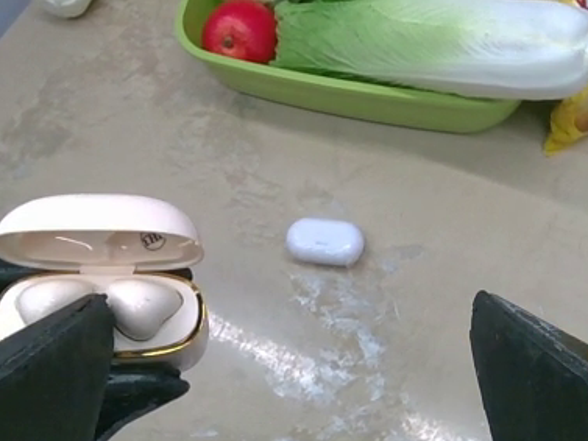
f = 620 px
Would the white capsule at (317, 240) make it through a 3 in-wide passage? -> yes
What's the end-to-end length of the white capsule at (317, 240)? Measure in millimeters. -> It's 65 mm long.
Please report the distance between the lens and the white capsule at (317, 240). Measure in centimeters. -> 52.1 cm or so.
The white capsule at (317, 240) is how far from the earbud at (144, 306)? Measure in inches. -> About 14.8 in apart.
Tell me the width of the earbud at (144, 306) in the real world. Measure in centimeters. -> It measures about 1.6 cm.
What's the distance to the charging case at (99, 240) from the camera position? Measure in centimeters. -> Roughly 15.2 cm from the viewpoint.
